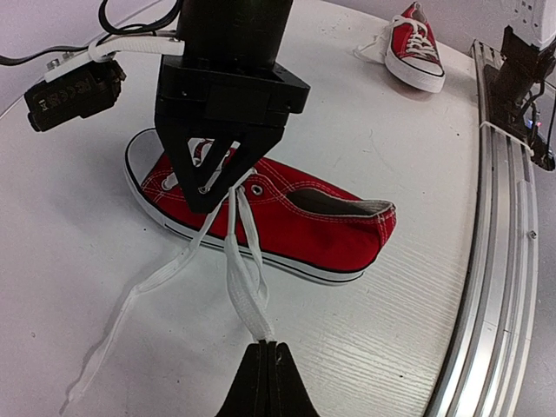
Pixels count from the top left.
(1) depth from camera for the surface at (x=254, y=369)
1) 0.03 metres
2) 0.04 metres
3) 0.07 metres
4) 0.02 metres
Solution: 3
(2) Report the depth value at the surface at (x=504, y=300).
1) 0.11 metres
2) 0.82 metres
3) 0.42 metres
4) 0.21 metres
Solution: 4
(3) Which is the closer of the two, the surface at (x=373, y=57) or the surface at (x=419, y=231)?
1) the surface at (x=373, y=57)
2) the surface at (x=419, y=231)
Solution: 2
(4) How far is the surface at (x=479, y=82) from where the picture was taken?
1) 0.41 metres
2) 0.20 metres
Solution: 1
(5) I'd like the distance from the camera to the surface at (x=345, y=303).
1) 0.15 metres
2) 0.34 metres
3) 0.10 metres
4) 0.23 metres
Solution: 4
(6) Depth to the surface at (x=266, y=240), please.
1) 0.40 metres
2) 0.12 metres
3) 0.07 metres
4) 0.22 metres
Solution: 4
